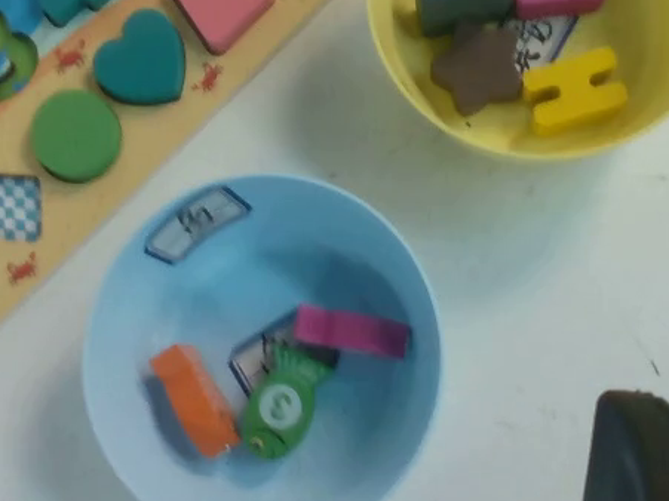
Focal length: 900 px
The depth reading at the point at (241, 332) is 35.1 centimetres.
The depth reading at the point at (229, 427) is 33.2 centimetres.
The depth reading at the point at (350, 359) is 34.6 centimetres.
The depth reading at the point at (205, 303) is 35.3 centimetres.
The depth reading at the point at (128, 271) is 32.2 centimetres.
